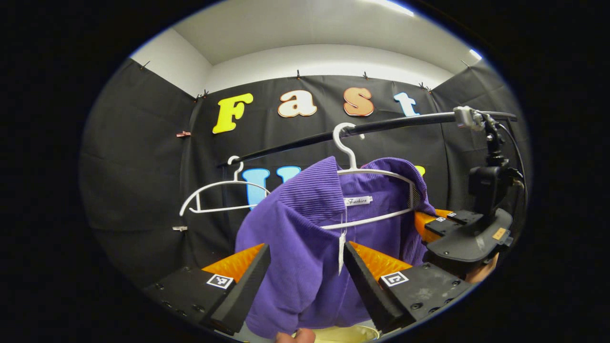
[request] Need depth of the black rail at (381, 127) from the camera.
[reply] It's 0.216m away.
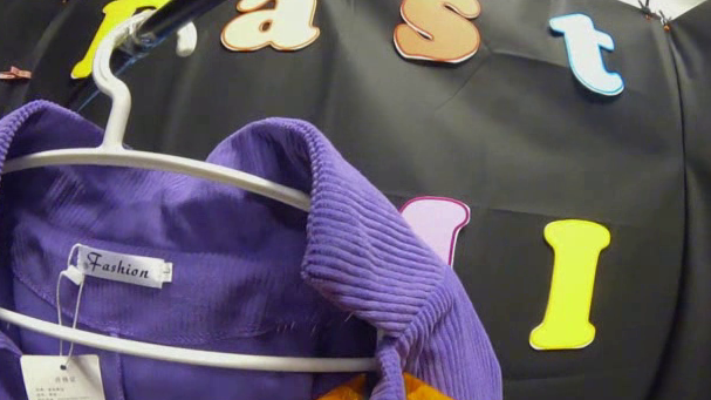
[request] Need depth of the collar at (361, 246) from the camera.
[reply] It's 0.127m away.
